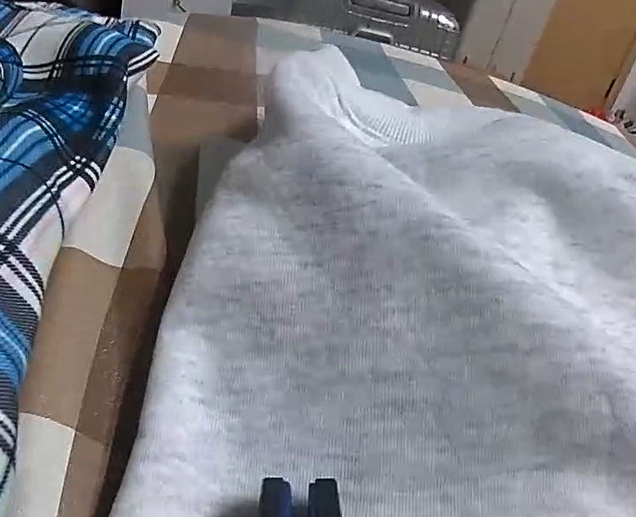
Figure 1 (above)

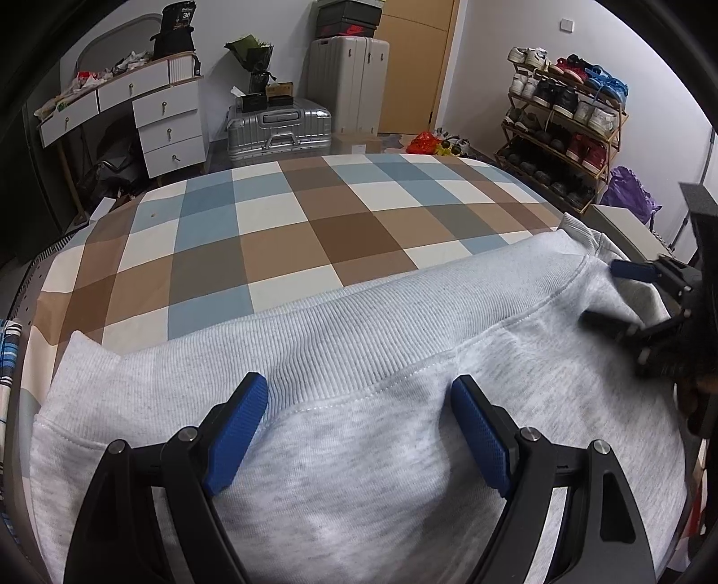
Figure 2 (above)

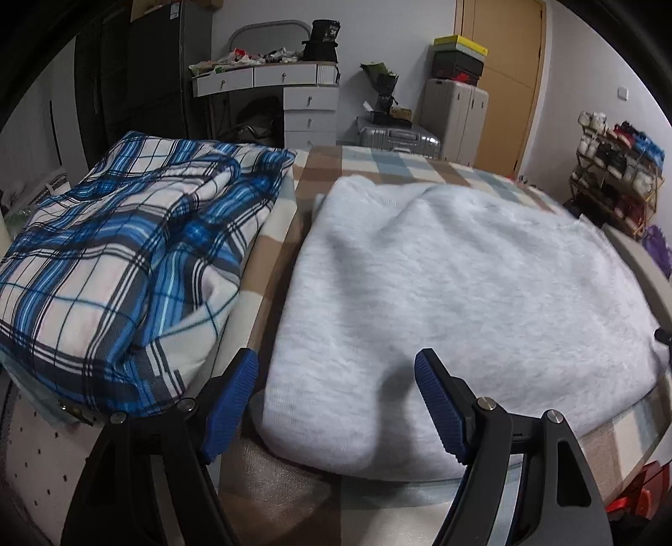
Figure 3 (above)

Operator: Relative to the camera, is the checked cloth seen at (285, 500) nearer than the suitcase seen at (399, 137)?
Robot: Yes
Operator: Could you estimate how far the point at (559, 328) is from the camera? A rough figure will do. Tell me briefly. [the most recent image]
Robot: The scene depth at the point at (559, 328) is 153 millimeters.
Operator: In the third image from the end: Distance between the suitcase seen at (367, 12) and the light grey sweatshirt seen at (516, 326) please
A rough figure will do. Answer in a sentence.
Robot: The distance from the suitcase seen at (367, 12) to the light grey sweatshirt seen at (516, 326) is 1273 millimeters.
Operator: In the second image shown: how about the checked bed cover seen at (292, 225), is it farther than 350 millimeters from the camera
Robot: No
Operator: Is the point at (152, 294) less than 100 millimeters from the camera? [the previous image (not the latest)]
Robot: No
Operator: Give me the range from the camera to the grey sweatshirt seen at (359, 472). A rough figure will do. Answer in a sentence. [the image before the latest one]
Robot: Measured from the camera, the grey sweatshirt seen at (359, 472) is 83 millimeters away.
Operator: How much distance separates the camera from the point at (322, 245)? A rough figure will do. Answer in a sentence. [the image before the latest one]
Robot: The image puts the point at (322, 245) at a depth of 233 millimeters.
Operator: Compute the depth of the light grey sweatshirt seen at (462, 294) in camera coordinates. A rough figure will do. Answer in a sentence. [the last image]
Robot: The light grey sweatshirt seen at (462, 294) sits 172 millimeters from the camera.
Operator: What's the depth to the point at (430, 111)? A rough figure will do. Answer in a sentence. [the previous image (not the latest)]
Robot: From where the picture was taken, the point at (430, 111) is about 1666 millimeters away.
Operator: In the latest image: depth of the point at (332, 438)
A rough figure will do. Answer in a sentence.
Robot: From the lens, the point at (332, 438) is about 103 millimeters away.
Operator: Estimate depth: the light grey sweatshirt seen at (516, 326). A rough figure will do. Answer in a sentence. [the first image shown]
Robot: The scene depth at the light grey sweatshirt seen at (516, 326) is 141 millimeters.
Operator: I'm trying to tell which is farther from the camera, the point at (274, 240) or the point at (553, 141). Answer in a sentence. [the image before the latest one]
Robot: Between the point at (274, 240) and the point at (553, 141), the greater distance from the camera belongs to the point at (553, 141).
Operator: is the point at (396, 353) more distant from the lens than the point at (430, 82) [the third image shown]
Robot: No
